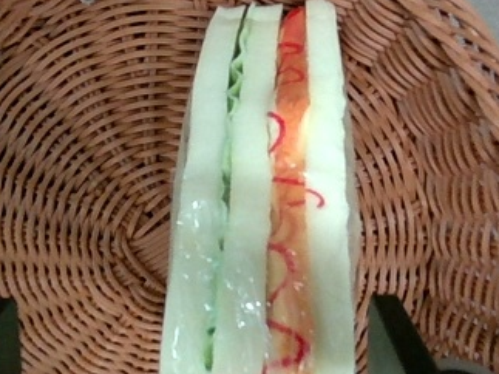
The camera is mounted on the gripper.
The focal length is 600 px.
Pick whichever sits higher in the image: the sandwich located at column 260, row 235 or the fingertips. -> The sandwich located at column 260, row 235
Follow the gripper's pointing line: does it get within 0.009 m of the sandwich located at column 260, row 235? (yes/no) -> No
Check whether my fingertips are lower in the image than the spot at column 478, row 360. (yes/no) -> No
